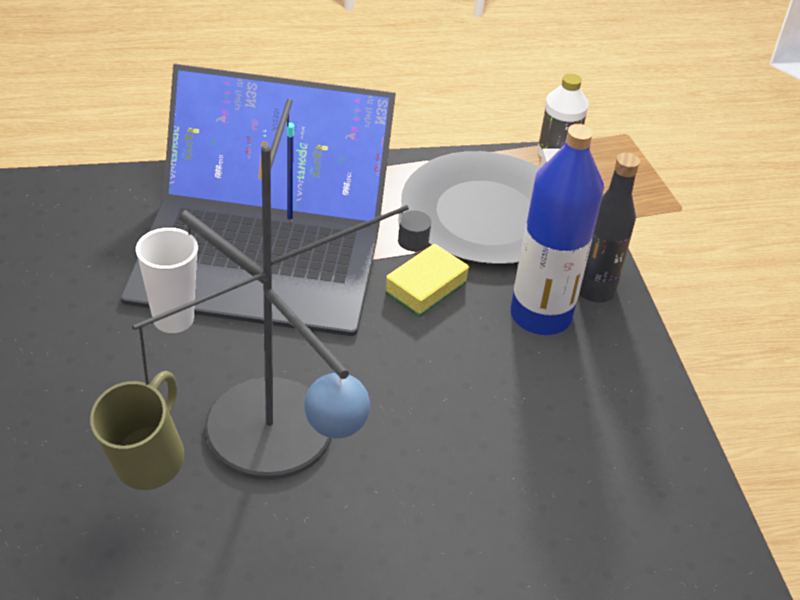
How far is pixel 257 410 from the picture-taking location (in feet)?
4.78

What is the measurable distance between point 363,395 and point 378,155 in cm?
60.8

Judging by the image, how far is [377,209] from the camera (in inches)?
67.58

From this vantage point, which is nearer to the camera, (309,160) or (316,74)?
(309,160)

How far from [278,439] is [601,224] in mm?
520

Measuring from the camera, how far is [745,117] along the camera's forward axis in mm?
3155

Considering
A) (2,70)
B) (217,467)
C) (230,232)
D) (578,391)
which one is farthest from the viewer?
(2,70)

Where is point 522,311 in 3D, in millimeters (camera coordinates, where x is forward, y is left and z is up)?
(1595, -167, -16)

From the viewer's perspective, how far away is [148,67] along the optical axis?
10.266 ft

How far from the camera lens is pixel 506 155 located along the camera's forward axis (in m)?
1.86

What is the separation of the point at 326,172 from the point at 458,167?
0.791 ft

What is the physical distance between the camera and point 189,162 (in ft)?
5.65

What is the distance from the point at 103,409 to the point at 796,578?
4.625 feet

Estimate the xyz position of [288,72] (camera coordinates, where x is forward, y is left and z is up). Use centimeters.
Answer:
(315.8, 30.2, 61.5)

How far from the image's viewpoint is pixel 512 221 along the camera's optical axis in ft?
5.80

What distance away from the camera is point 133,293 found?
1590 mm

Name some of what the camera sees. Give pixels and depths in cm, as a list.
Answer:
- sponge [426, 280]: 161.8 cm
- pencil [290, 172]: 131.3 cm

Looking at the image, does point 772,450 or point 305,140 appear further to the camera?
point 772,450
